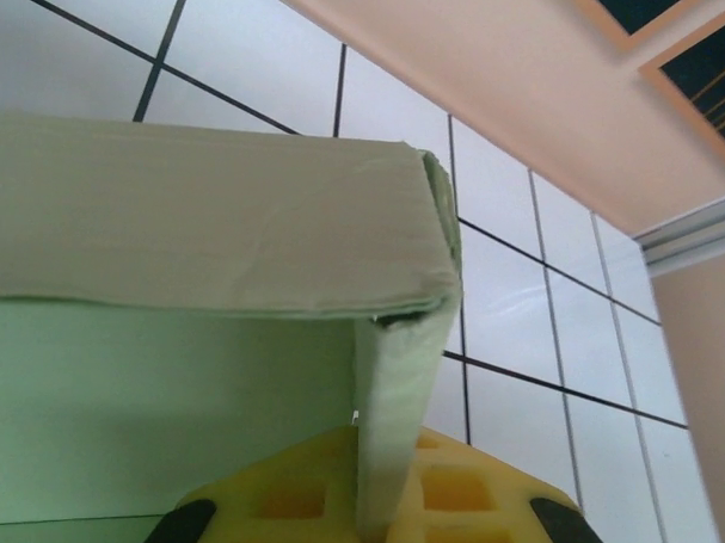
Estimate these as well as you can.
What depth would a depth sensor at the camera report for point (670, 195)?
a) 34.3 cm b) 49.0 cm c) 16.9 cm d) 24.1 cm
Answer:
b) 49.0 cm
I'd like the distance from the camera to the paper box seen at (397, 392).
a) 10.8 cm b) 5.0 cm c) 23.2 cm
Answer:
b) 5.0 cm
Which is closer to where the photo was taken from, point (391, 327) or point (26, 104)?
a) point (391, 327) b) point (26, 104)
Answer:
a) point (391, 327)
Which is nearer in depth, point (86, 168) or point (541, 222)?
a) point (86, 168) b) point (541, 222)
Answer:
a) point (86, 168)
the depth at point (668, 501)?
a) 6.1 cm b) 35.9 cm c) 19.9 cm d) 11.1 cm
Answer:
b) 35.9 cm
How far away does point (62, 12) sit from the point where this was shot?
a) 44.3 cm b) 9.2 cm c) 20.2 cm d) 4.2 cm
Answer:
c) 20.2 cm
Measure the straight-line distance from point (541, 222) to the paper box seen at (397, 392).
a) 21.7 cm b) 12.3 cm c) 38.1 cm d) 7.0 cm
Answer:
c) 38.1 cm
